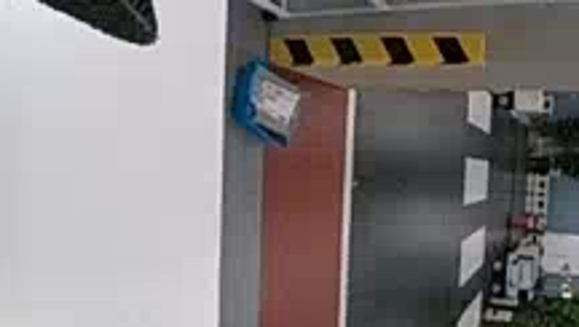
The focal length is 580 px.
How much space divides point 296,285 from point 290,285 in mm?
63

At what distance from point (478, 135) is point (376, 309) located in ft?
13.887

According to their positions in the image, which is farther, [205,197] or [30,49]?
[205,197]

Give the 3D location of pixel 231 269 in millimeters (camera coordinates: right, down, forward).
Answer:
(-204, 395, 2201)

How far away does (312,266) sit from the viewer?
282.7 cm

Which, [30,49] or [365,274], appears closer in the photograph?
[30,49]

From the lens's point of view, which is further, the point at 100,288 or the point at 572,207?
the point at 572,207

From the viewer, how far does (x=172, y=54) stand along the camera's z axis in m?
0.439

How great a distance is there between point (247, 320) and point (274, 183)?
56.2cm

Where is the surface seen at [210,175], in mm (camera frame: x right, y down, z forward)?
(-61, 10, 484)

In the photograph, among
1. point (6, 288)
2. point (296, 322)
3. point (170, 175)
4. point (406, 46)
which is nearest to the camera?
point (6, 288)

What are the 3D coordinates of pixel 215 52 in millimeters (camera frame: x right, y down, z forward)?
(-56, -88, 481)

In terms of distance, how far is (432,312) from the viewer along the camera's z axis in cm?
521.4

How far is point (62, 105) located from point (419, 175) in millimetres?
4428

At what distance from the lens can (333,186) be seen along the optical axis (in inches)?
119.54

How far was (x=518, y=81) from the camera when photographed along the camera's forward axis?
7.431ft

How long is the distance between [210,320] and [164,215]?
0.352ft

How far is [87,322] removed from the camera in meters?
0.379

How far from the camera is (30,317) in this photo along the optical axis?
1.132 feet

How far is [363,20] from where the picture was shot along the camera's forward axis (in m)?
2.048

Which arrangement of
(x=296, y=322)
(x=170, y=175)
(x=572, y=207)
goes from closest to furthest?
(x=170, y=175), (x=296, y=322), (x=572, y=207)

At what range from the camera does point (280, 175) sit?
2.507 m

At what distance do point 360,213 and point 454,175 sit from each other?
2841 mm
